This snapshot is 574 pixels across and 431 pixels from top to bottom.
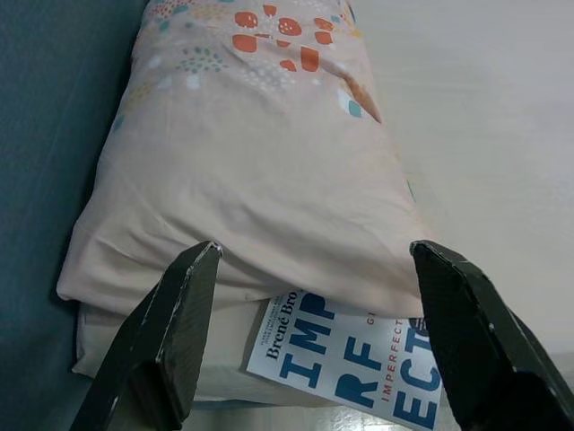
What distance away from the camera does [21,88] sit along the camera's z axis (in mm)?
341

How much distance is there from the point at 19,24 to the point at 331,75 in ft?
1.079

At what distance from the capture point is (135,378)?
66 millimetres

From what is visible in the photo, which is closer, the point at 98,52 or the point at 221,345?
the point at 221,345

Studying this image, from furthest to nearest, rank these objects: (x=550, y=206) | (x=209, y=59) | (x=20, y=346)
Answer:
(x=550, y=206) → (x=209, y=59) → (x=20, y=346)

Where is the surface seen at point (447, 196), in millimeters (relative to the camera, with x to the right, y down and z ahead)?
(228, -27, 531)

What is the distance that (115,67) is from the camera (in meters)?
0.579

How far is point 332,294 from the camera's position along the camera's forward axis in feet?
1.261

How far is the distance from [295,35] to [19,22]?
0.310 metres

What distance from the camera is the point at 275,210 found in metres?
0.343

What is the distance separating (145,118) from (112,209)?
11.8cm

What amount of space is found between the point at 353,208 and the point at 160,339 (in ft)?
0.996

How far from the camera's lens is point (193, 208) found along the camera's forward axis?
0.334m

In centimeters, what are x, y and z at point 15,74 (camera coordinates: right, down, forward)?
(-25.0, -12.7, 33.2)

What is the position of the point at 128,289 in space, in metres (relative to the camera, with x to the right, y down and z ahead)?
(-0.153, 0.071, 0.347)

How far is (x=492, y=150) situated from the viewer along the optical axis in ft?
1.978

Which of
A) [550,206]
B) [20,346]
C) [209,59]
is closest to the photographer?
[20,346]

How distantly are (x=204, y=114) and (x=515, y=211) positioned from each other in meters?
0.462

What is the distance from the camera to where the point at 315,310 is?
1.392 feet

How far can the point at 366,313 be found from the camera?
423 millimetres

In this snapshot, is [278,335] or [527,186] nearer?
[278,335]

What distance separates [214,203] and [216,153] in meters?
0.056

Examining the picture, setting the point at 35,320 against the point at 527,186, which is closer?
the point at 35,320
